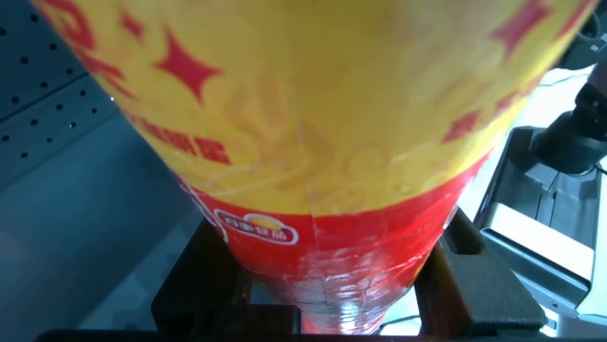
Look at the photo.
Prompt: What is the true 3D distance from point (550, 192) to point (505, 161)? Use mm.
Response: 68 mm.

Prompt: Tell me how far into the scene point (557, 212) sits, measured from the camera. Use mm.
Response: 401 mm.

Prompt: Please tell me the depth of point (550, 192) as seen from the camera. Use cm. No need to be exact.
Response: 42 cm.

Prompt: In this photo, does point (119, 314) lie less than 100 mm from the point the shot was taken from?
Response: No.

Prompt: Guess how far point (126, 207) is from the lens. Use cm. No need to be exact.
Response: 28 cm.

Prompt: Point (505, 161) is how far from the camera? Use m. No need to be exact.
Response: 0.45 m.

